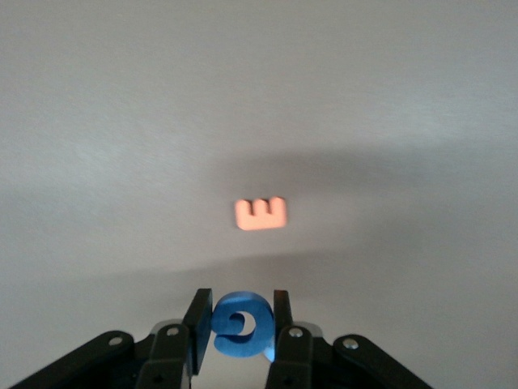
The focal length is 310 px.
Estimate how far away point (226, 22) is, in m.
0.209
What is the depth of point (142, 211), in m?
0.219
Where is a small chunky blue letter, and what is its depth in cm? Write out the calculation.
Pixel: (239, 323)
Opposite edges: (241, 357), (246, 290)
Span in the image = √((246 - 241)² + (357 - 290)²) = 67 px
Actual span ≈ 3.2 cm
Distance from the camera = focal length · actual span / span in the image = 310 · 3.2 / 67 = 14.8 cm
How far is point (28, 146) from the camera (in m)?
0.210
